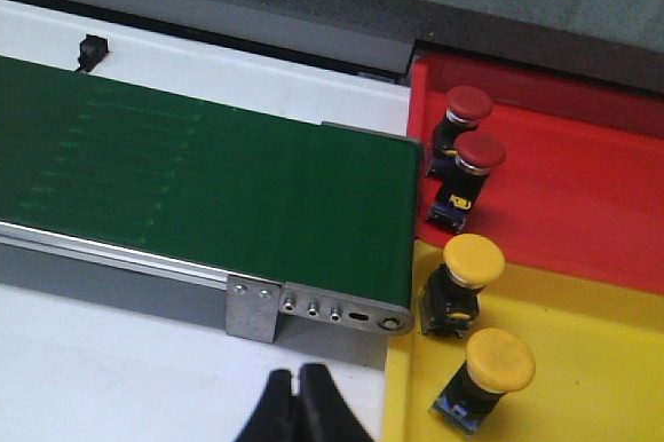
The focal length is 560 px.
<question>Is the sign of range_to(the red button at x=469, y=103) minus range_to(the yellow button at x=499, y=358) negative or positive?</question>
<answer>positive</answer>
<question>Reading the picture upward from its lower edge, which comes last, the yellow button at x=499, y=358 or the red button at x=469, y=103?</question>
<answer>the red button</answer>
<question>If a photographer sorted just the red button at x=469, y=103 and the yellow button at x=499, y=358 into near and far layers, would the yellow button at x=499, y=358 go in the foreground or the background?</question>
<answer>the foreground</answer>
